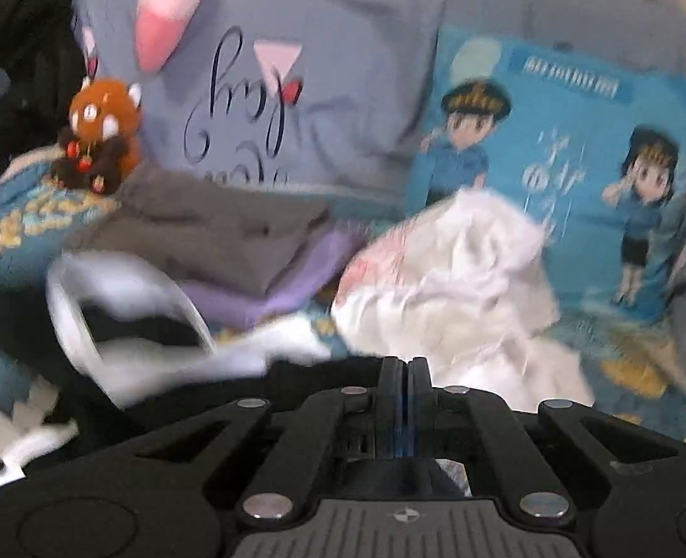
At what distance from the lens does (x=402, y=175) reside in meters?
0.73

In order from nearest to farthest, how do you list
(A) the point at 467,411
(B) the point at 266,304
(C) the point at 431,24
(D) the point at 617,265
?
(A) the point at 467,411 → (B) the point at 266,304 → (D) the point at 617,265 → (C) the point at 431,24

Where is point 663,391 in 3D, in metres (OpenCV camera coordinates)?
(0.349, 0.131, 0.419)

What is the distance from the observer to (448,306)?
1.449 feet

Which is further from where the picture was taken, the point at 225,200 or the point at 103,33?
the point at 103,33

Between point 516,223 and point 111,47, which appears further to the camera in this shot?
point 111,47

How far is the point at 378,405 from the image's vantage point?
0.342 ft

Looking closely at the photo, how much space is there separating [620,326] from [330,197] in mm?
487

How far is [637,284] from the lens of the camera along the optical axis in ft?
1.67

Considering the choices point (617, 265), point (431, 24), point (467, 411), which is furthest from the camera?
point (431, 24)

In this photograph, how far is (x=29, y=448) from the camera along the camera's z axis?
289 mm

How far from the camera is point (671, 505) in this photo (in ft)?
0.15

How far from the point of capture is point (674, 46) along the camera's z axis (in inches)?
20.57

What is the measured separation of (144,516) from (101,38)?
120.2 cm

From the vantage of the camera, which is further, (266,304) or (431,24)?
(431,24)

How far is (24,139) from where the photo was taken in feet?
2.73

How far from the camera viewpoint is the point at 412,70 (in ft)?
2.26

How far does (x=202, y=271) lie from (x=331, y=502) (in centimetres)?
42.6

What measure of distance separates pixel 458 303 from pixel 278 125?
0.51 meters

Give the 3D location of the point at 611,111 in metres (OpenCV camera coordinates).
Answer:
(0.355, -0.225, 0.523)

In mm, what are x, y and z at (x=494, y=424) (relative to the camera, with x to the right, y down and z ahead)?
(28, 27, 81)

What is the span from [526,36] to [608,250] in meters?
0.36

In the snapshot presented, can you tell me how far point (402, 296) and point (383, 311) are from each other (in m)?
0.02
